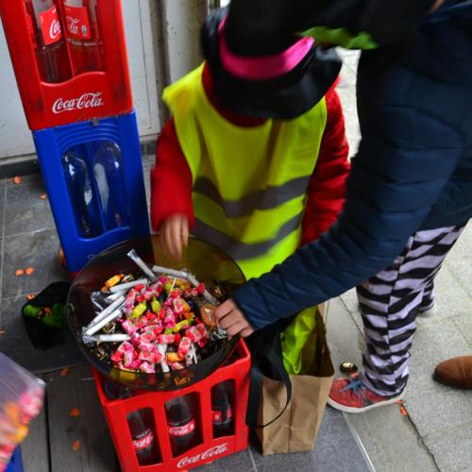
**Length of the brown paper bag at (299, 406) in m? Answer in JSON.**
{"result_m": 0.32}

**Judging by the image, how wide do you think the blue plastic crate at (93, 185) is in m? Answer in JSON.**
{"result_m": 0.31}

**Do you know how wide the bowl of candy at (154, 312) is in m? Answer in JSON.**
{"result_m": 0.39}

**How far from the camera would you say the brown paper bag at (299, 406) is in m? Answer in JSON.**
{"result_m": 1.81}

